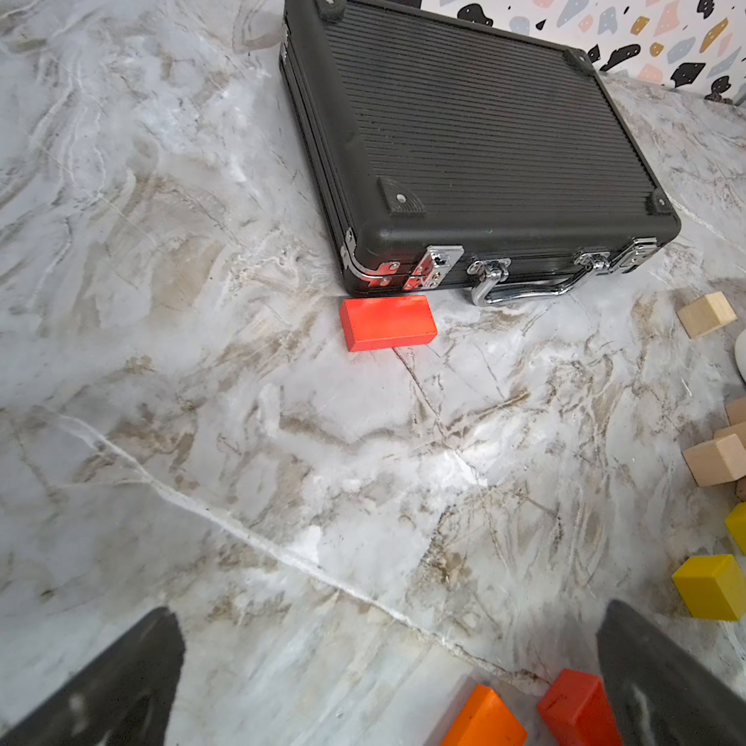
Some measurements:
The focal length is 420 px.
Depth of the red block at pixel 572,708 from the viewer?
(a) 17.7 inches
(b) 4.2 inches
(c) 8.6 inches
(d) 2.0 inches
c
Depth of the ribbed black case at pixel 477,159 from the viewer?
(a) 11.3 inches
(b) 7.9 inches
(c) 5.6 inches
a
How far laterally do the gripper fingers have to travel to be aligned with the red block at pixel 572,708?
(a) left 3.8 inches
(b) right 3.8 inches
b
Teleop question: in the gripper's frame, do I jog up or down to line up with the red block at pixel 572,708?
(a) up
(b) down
b
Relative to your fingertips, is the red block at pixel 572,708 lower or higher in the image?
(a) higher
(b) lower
b
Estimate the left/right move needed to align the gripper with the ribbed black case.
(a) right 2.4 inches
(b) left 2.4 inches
a
